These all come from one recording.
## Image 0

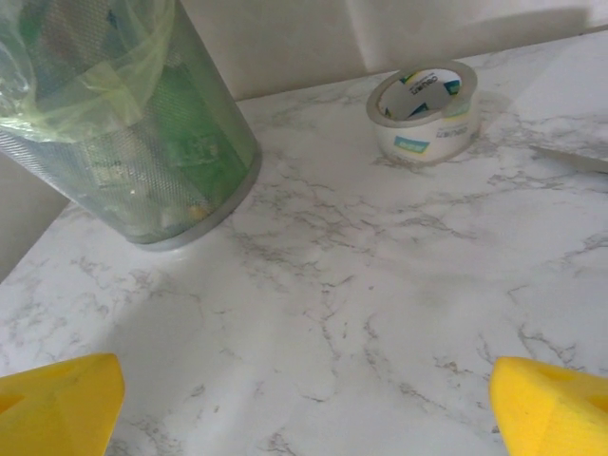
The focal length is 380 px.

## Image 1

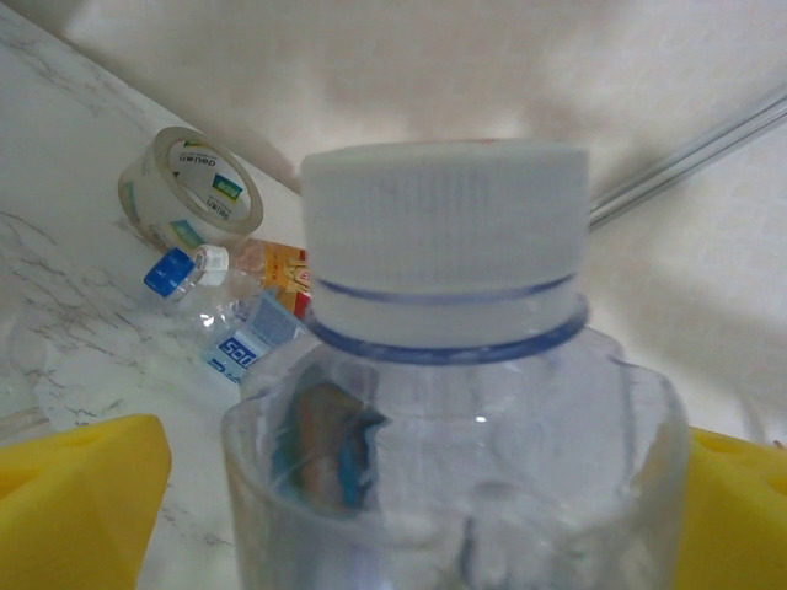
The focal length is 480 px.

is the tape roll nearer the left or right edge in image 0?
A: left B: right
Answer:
B
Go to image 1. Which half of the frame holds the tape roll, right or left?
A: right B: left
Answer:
B
